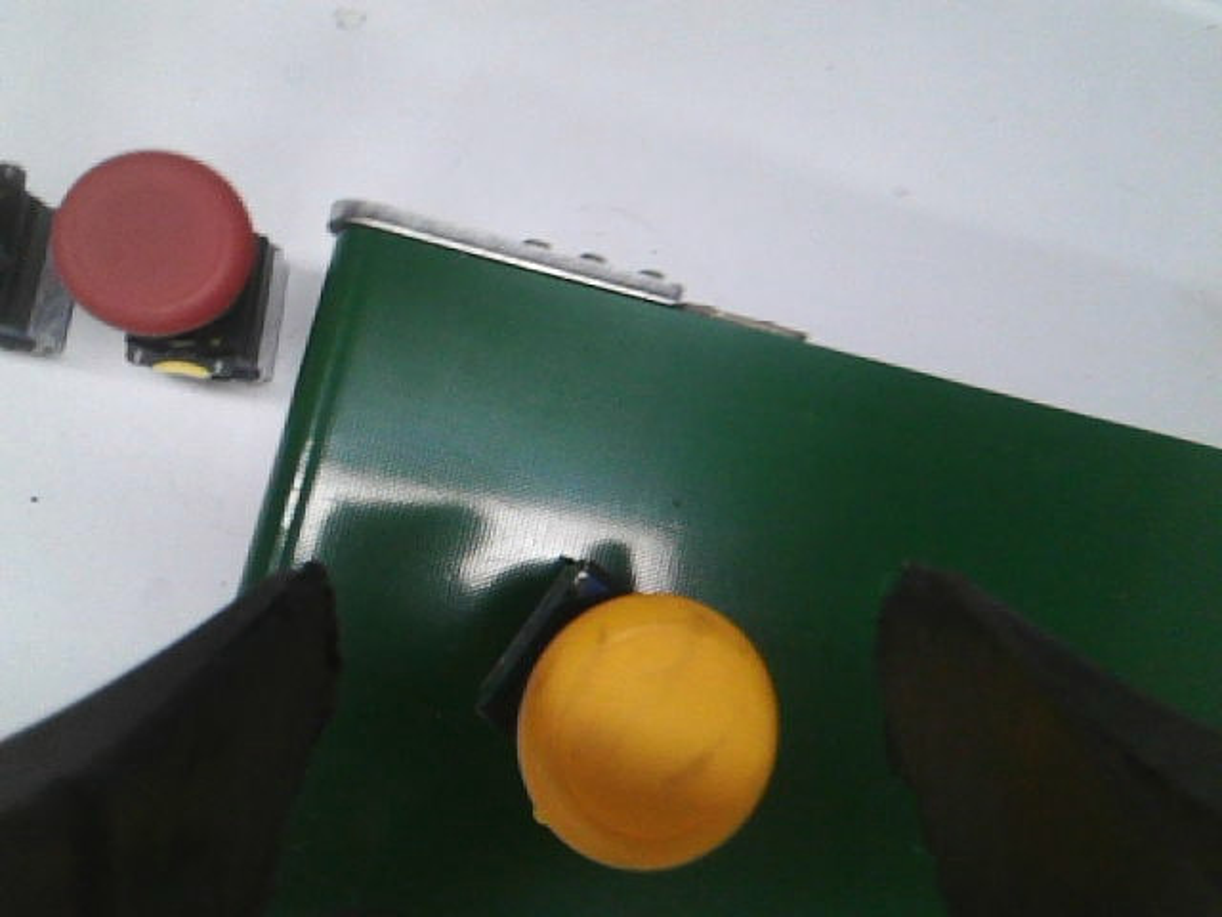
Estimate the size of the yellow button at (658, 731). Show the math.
True size ≈ 3.9 cm
Edge pixels: (518, 731), (778, 731)
Size in pixels = 778 - 518 = 260 px
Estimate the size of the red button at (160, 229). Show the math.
True size ≈ 3.7 cm
Edge pixels: (110, 321), (197, 162)
Size in pixels = sqrt((197 - 110)^2 + (321 - 162)^2) = 181 px
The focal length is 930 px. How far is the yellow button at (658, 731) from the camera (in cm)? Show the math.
Distance from the camera = focal length * true size / size in pixels = 930 * 3.9 / 260 = 13.9 cm
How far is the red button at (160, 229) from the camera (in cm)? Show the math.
Distance from the camera = focal length * true size / size in pixels = 930 * 3.7 / 181 = 19.0 cm
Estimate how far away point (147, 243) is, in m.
0.192
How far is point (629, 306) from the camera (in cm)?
21.5
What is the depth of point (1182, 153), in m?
0.331
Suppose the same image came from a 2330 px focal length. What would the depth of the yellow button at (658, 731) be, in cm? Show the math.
Distance from the camera = focal length * true size / size in pixels = 2330 * 3.9 / 260 = 35.0 cm
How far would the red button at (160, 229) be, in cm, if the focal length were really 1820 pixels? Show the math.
Distance from the camera = focal length * true size / size in pixels = 1820 * 3.7 / 181 = 37.2 cm
